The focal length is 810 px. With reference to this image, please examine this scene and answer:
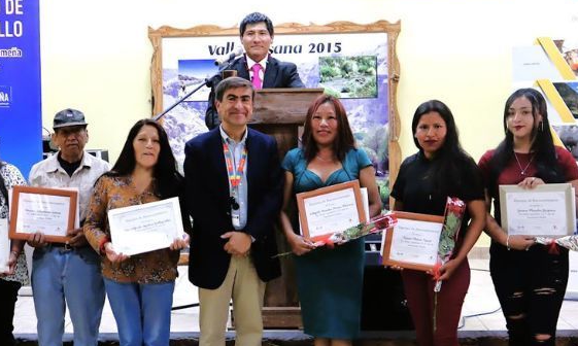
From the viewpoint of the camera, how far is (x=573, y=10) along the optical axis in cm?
498

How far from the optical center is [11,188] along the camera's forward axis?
3515 mm

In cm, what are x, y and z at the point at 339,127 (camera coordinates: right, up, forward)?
(21, 19, 348)

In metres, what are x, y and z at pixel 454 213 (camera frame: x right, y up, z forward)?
(0.67, -0.17, 3.34)

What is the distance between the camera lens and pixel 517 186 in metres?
3.36

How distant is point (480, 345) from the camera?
4018 mm

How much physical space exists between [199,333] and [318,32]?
3.63 m

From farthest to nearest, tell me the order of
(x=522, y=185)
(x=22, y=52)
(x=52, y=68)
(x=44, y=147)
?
(x=52, y=68) → (x=44, y=147) → (x=22, y=52) → (x=522, y=185)

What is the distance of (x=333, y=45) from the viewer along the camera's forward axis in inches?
271

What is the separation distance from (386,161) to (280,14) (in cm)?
153

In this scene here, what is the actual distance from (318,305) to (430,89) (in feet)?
12.8

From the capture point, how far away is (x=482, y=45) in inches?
277

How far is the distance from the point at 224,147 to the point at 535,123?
128 cm

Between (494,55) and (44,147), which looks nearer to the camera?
(44,147)

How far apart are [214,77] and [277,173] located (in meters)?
0.78

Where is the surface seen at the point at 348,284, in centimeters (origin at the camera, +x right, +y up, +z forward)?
(26, -49, 355)

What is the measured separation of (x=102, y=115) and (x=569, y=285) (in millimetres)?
3992

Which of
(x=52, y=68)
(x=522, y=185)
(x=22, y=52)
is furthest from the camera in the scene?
(x=52, y=68)

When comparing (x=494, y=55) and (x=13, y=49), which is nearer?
(x=13, y=49)

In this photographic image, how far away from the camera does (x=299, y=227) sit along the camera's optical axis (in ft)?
11.8

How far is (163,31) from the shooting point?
691cm

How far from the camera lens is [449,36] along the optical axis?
7035 millimetres

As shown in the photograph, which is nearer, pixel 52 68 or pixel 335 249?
pixel 335 249
